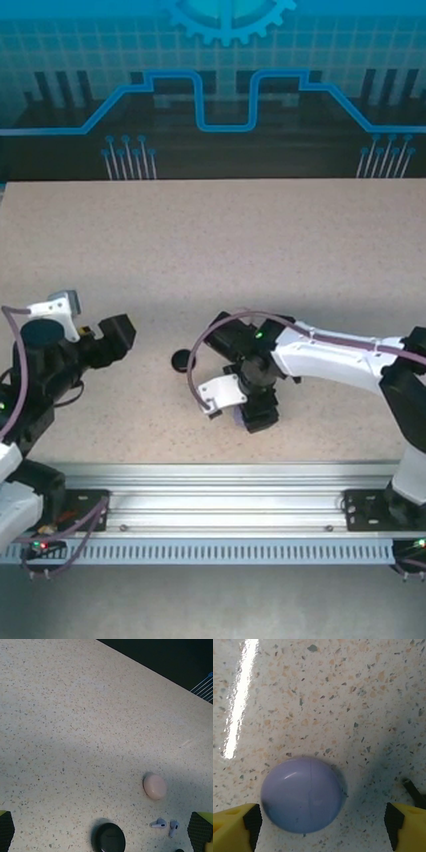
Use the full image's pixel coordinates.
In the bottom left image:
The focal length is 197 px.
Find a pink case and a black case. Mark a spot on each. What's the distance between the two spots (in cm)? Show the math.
Pink case: pixel (155, 786), depth ≈ 35.8 cm
Black case: pixel (109, 841), depth ≈ 26.1 cm
Gap in the image plane ≈ 10.5 cm
Depth gap = 35.8 − 26.1 = 9.7 cm
Straight-line distance = √(gap in the image plane² + depth gap²) = √(10.5² + 9.7²) = 14.3 cm
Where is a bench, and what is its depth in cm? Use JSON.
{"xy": [37, 729], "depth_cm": 30.7}
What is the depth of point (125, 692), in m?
0.489
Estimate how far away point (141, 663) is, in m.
0.614
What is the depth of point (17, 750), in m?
0.275
